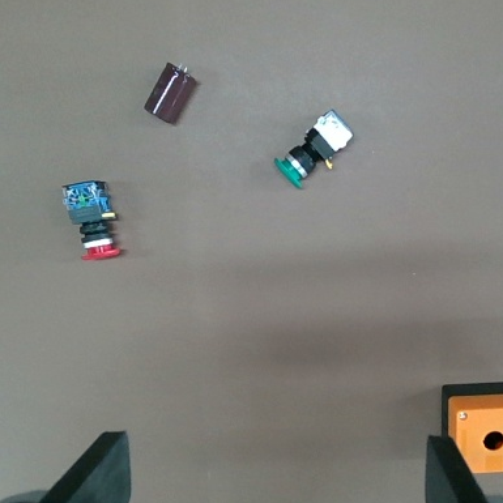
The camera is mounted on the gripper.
(1) Suppose the dark purple cylinder near (170, 93) and the green-capped button near (310, 153) switched positions. On which side of the green-capped button near (310, 153) would the dark purple cylinder near (170, 93) then be, left or right?
Solution: right
(2) Suppose the image is cut in two down the middle and only the left piece is saved. Is the orange box near (487, 429) in the saved piece?
Solution: no
(3) If the dark purple cylinder near (170, 93) were pushed sideways toward the image's nearest edge, would it go right or left?
Solution: left
(4) Relative to the orange box near (487, 429), is the camera's pointing error a rightward one?
Solution: no
